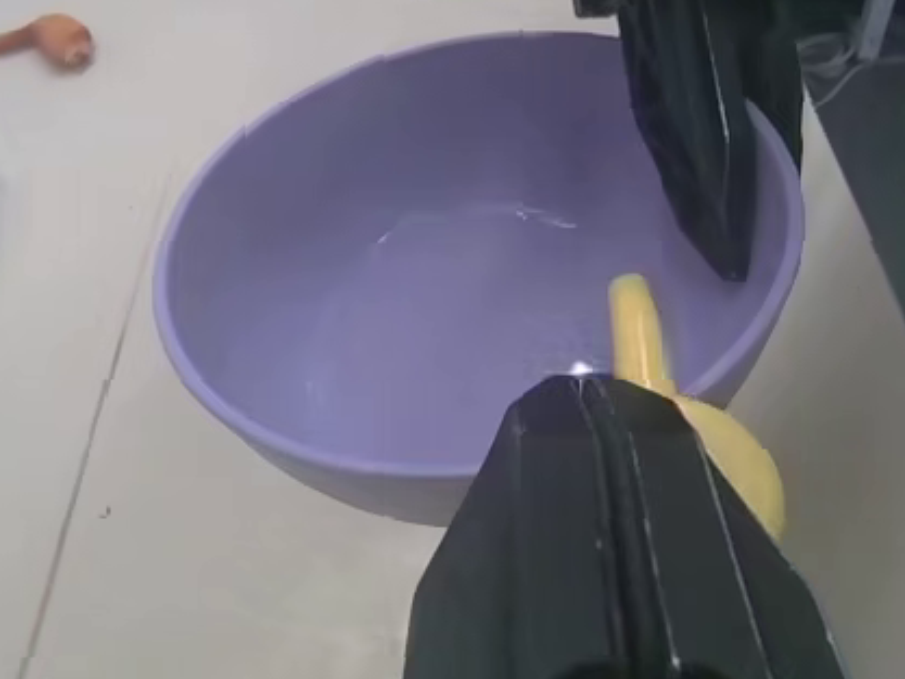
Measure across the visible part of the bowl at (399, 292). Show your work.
True size ≈ 13.3 cm
Endpoints: (184, 385), (777, 131)
Size in the image = √((777 - 184)² + (385 - 131)²) = 645 px
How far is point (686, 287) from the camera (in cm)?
20.4
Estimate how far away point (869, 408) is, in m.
0.332
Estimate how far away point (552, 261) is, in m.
0.227
